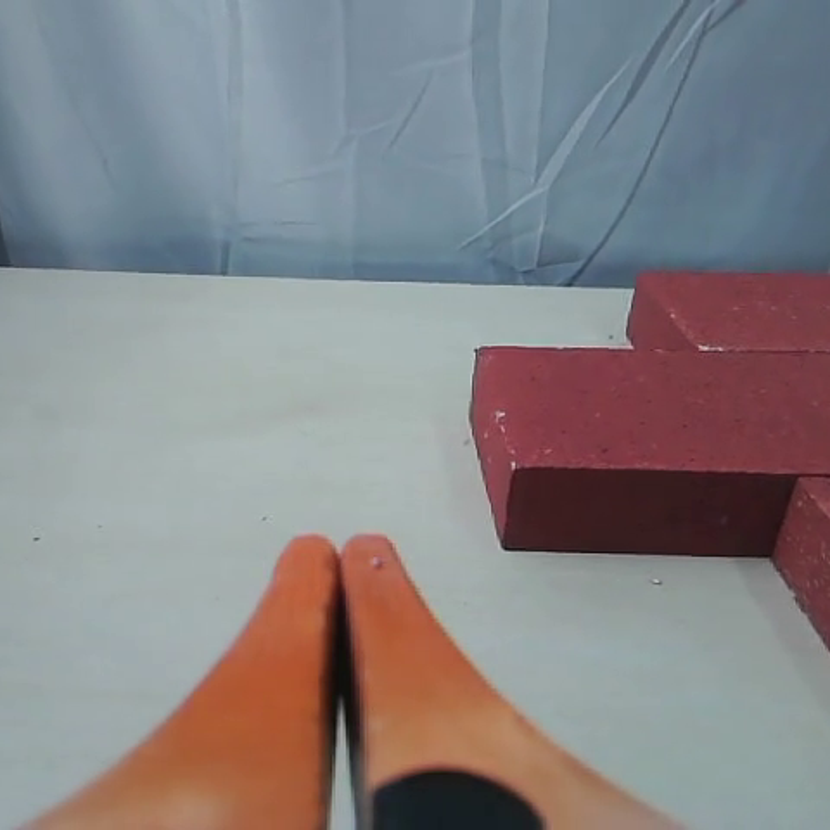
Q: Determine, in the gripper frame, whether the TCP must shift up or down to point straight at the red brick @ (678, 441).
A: down
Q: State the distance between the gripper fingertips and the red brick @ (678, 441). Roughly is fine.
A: 33 cm
